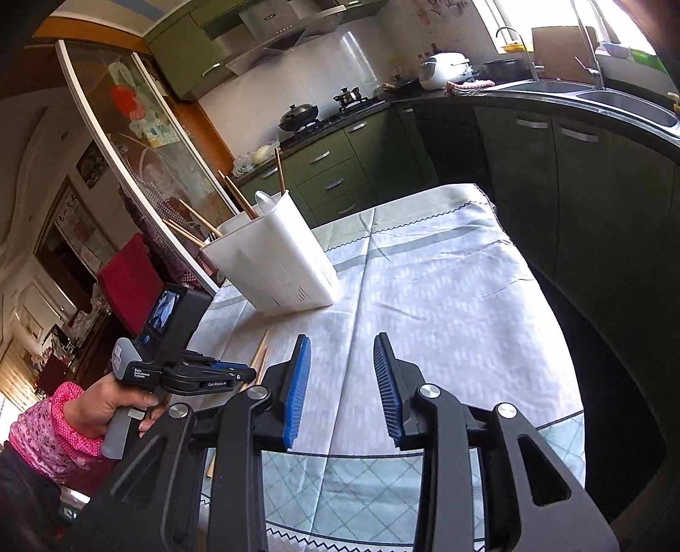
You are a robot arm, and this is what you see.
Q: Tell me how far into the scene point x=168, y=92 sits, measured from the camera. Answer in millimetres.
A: 1253 millimetres
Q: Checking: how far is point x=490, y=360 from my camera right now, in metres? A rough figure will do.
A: 0.20 metres
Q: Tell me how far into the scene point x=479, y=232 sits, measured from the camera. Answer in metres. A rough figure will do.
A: 0.32 metres
